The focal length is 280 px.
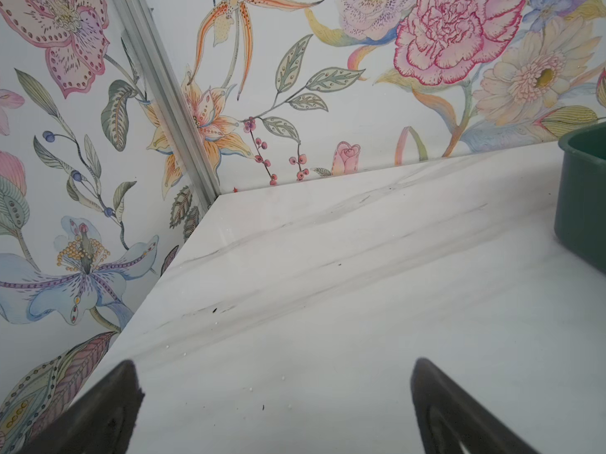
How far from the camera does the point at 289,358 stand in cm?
23.1

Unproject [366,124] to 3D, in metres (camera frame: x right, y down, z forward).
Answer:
(0.103, -0.161, 0.473)

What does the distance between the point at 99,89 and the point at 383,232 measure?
1.351 feet

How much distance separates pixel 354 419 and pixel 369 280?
4.64 inches

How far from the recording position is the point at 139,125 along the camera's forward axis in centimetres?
41.3

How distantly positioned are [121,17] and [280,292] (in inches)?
17.89

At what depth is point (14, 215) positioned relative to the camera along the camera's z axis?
9.90 inches

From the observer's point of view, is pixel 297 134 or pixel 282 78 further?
pixel 297 134

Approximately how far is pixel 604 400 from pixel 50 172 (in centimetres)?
48.7

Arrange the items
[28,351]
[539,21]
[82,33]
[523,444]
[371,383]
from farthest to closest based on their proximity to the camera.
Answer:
[539,21] → [82,33] → [28,351] → [371,383] → [523,444]

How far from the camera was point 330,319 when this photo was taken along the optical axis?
0.834 feet

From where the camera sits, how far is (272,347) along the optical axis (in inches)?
9.57

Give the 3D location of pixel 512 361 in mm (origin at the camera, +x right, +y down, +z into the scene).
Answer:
(136, 82, 200)

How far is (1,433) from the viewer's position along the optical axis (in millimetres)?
233

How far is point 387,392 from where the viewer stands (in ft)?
0.653

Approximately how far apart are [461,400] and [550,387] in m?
0.157

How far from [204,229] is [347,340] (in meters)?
0.291

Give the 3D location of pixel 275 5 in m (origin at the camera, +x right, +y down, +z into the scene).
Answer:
(-0.041, -0.305, 0.398)

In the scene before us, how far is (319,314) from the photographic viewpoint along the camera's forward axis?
0.260 metres

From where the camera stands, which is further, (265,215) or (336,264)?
(265,215)

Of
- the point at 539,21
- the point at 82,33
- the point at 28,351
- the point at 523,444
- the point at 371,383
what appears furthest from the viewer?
the point at 539,21

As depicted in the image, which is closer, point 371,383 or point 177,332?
point 371,383

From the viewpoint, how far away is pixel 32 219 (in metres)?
0.266
